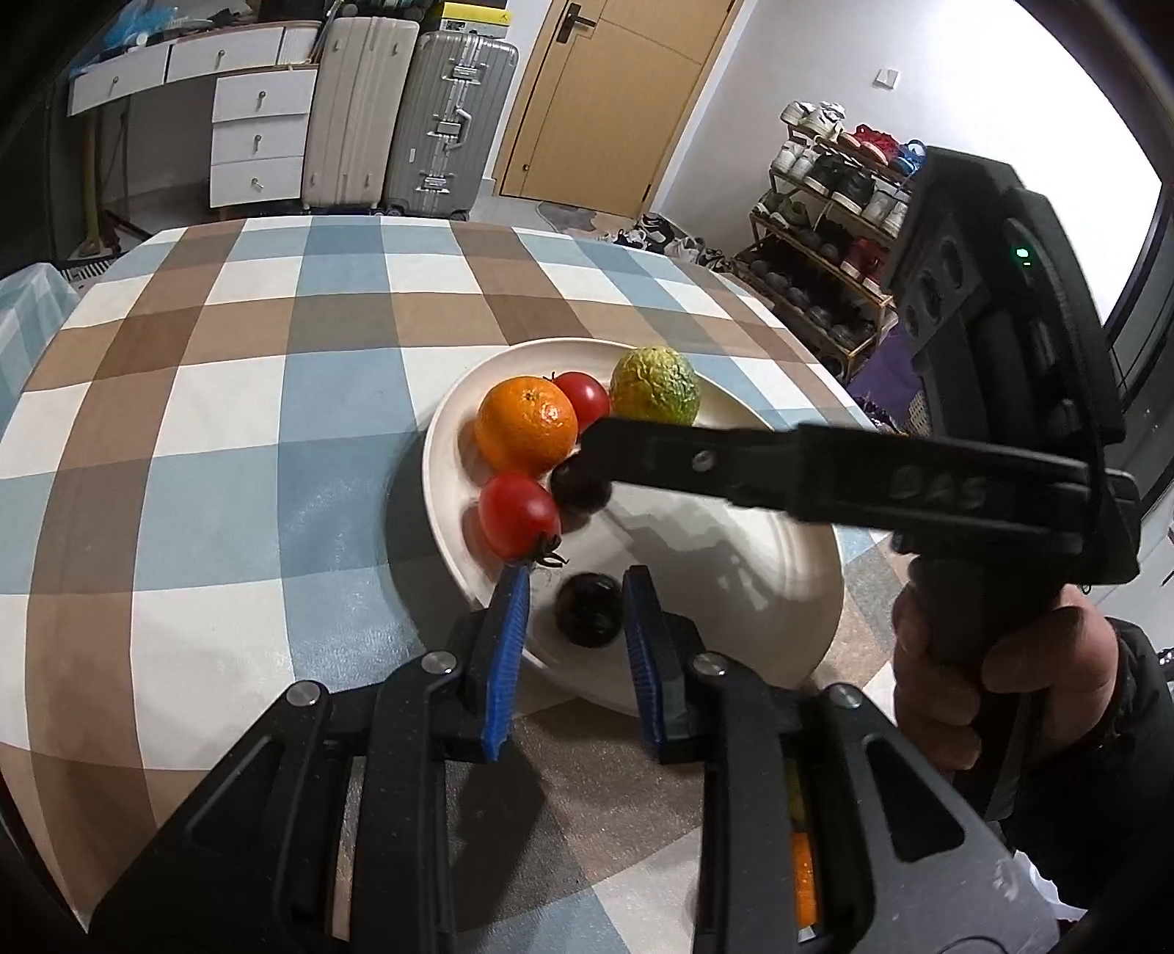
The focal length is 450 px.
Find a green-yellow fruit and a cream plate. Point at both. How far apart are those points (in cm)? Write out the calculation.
Green-yellow fruit: at (655, 386), depth ≈ 20.7 cm
Cream plate: at (771, 580), depth ≈ 19.8 cm
Difference in the image plane ≈ 10.9 cm
Depth difference = 20.7 - 19.8 = 0.9 cm
Distance = √(difference in the image plane² + depth difference²) = √(10.9² + 0.9²) = 10.9 cm
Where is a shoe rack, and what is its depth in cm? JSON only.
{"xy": [830, 221], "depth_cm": 132.0}
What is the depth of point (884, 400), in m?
1.149
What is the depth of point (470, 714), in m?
0.068
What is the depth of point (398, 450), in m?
0.184
